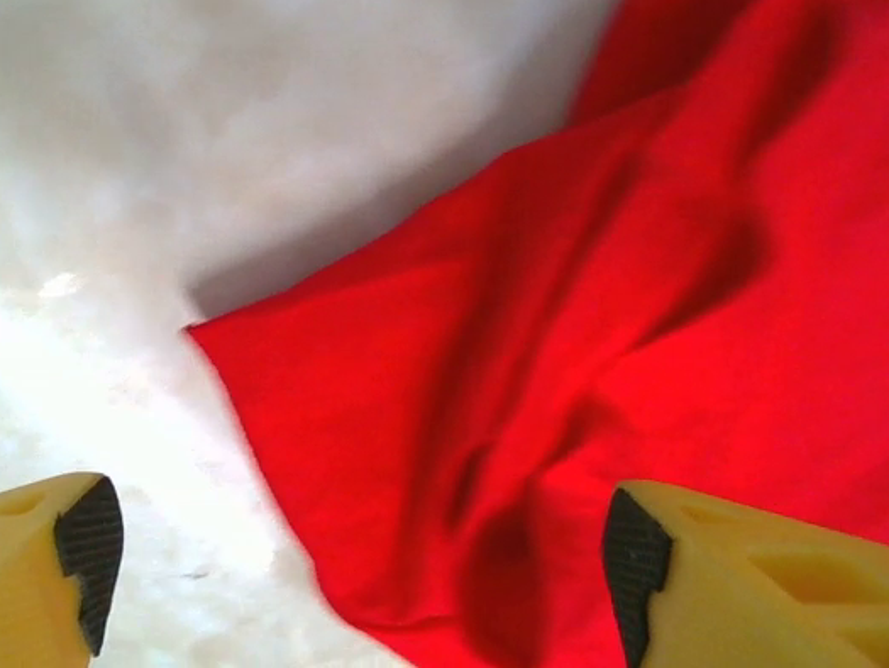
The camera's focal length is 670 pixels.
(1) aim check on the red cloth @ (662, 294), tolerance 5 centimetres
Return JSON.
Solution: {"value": false}
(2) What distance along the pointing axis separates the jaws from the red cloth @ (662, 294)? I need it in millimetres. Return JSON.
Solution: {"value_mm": 68}
